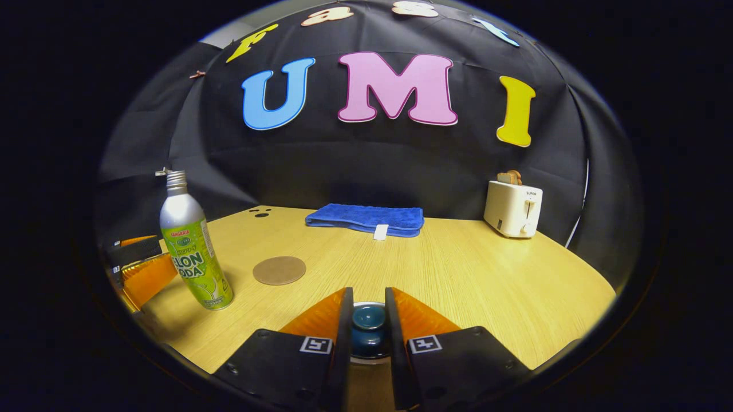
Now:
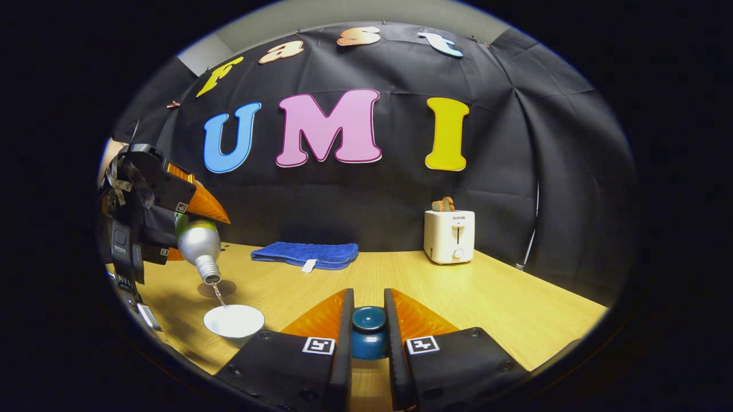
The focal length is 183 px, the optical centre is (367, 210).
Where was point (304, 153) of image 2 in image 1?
[373, 109]
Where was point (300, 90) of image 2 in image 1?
[363, 48]
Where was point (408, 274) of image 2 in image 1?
[482, 246]
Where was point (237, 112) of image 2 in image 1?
[284, 68]
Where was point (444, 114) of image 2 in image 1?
[515, 93]
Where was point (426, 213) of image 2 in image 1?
[492, 183]
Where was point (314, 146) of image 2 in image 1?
[384, 103]
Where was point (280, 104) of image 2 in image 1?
[341, 59]
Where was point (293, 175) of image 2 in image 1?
[357, 132]
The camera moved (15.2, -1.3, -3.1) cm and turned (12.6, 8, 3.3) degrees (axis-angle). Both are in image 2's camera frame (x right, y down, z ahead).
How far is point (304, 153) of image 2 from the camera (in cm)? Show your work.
Match in image 1: (373, 109)
Lens distortion: too large to triangulate
Depth: about 60.6 cm
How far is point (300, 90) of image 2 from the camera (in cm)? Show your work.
Match in image 1: (363, 48)
Lens distortion: too large to triangulate
Depth: about 54.1 cm
